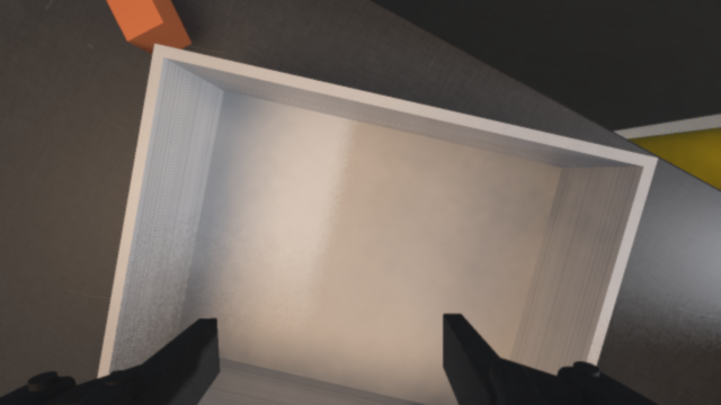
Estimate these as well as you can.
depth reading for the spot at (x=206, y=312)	30 cm
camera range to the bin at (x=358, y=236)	29 cm
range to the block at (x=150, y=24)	24 cm
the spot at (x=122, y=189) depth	29 cm
